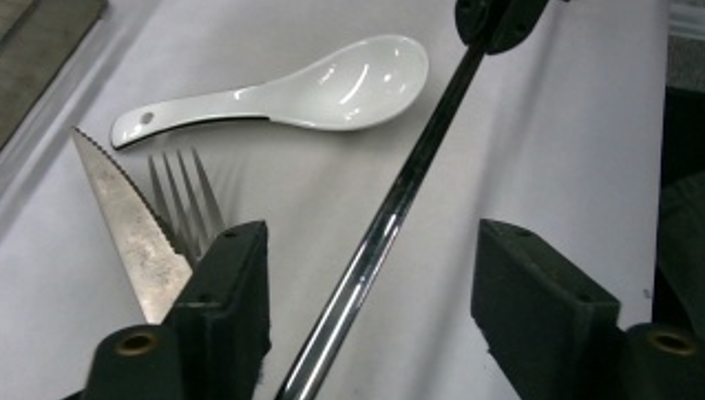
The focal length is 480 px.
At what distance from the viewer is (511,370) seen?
0.088m

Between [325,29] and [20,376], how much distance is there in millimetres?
190

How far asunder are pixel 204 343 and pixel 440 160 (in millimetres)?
144

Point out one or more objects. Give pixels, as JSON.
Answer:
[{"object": "steel rod", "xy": [367, 257]}]

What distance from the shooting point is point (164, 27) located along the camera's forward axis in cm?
23.5

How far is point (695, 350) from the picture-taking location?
6.6 cm

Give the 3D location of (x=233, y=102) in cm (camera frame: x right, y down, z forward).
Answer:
(-4.9, -4.0, 19.6)

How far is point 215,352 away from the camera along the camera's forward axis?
0.070 m

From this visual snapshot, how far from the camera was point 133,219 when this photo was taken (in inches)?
6.56

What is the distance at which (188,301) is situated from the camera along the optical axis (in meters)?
0.073

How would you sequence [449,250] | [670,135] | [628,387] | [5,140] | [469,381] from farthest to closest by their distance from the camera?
[670,135], [5,140], [449,250], [469,381], [628,387]

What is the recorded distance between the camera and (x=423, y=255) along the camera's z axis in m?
0.177

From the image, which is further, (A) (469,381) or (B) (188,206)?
(B) (188,206)

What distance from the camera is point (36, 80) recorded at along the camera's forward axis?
0.207 metres

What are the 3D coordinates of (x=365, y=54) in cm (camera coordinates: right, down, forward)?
(0.5, -6.0, 20.2)

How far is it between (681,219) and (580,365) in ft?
0.663

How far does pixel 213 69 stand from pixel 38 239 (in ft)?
0.340

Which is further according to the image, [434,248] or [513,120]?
[513,120]
